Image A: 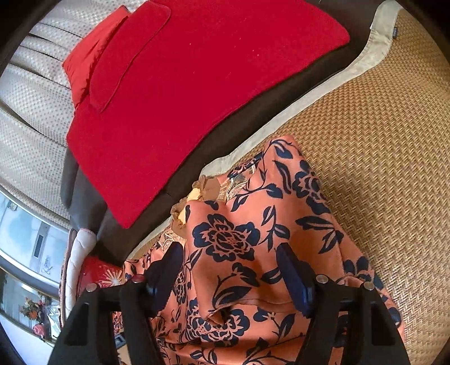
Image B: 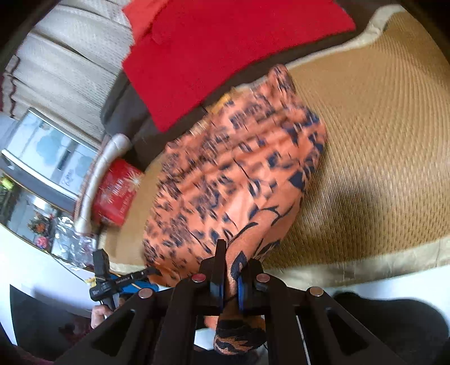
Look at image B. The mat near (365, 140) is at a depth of 0.160 metres.
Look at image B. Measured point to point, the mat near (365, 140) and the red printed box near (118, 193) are 0.869 metres apart.
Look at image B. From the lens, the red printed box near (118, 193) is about 0.693 metres away.
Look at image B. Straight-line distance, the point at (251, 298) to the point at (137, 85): 0.876 metres.
